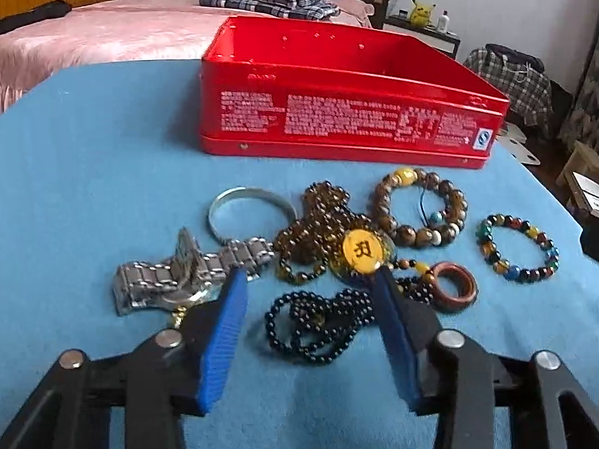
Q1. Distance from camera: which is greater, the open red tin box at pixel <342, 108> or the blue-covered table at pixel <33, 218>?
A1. The farther one is the open red tin box.

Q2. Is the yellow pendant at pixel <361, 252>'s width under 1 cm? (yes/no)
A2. No.

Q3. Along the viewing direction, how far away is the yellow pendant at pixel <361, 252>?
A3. Looks like 16.6 cm.

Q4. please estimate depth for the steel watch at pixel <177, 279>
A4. Maybe 13.4 cm.

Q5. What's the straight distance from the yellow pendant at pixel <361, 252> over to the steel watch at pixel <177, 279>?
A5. It's about 8.9 cm.

